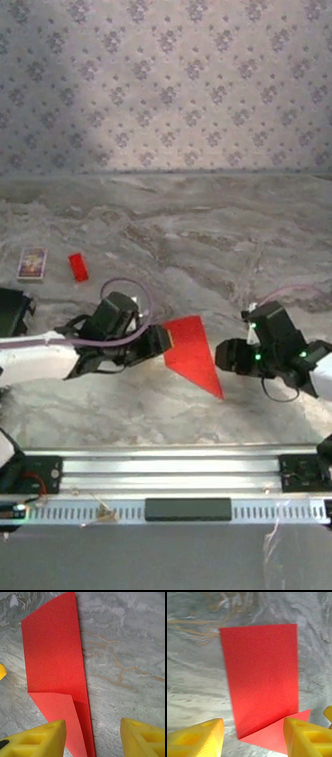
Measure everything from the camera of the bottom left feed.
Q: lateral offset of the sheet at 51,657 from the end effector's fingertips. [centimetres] 4.7 centimetres to the left or so.
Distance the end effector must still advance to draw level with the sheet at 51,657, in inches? It's 3.1 inches.
